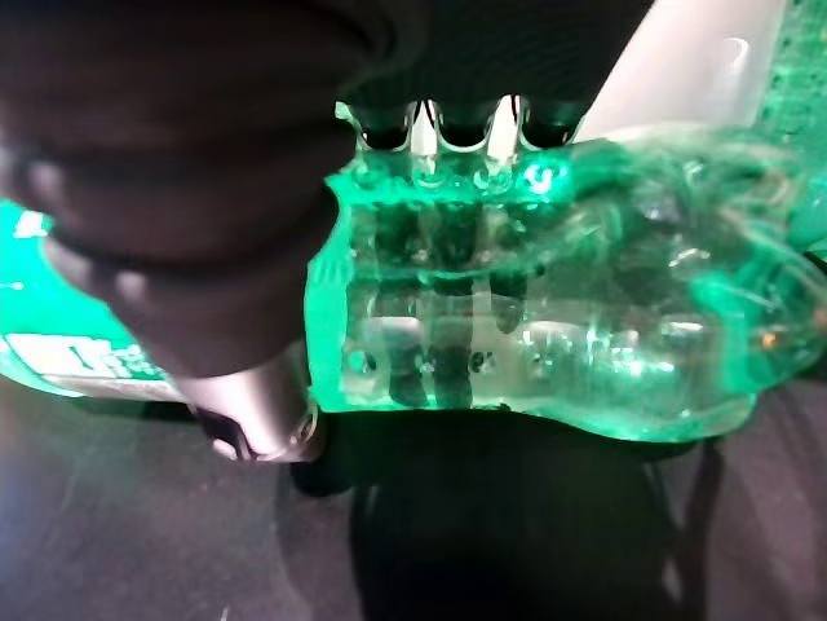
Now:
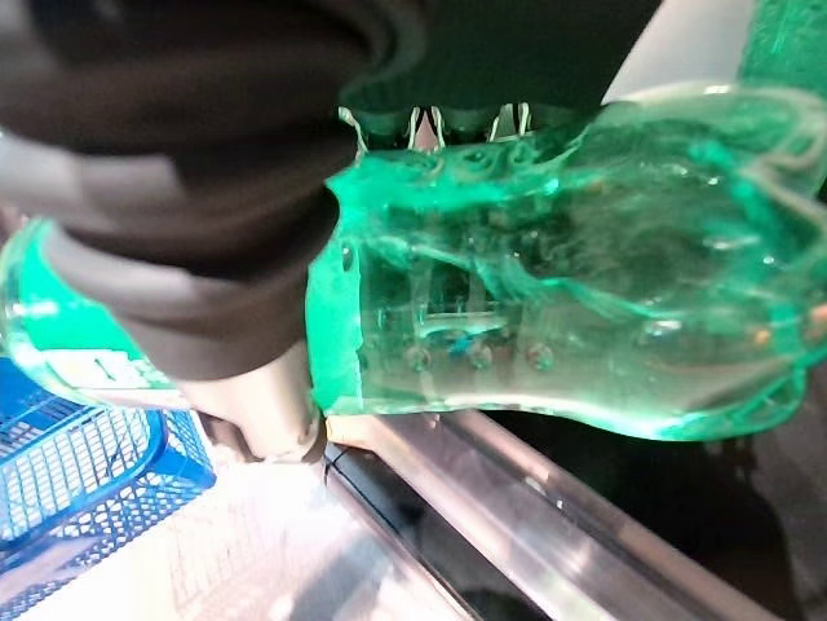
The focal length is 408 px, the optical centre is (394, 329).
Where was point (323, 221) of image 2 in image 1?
on the gripper
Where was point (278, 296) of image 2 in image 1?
on the gripper
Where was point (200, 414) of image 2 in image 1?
on the gripper
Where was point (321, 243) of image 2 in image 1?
on the gripper
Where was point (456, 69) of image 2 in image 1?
on the gripper
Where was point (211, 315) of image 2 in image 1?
on the gripper
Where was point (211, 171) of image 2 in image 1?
on the gripper
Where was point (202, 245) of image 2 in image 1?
on the gripper
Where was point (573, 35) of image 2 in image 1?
on the gripper
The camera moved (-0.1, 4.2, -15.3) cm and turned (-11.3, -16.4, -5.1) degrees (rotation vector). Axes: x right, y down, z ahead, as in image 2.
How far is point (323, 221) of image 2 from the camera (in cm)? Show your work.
In image 1: it moves with the camera, so can't triangulate
Depth by eye ≈ 6.7 cm
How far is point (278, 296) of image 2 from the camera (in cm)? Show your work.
In image 1: it moves with the camera, so can't triangulate
Depth by eye ≈ 7.2 cm
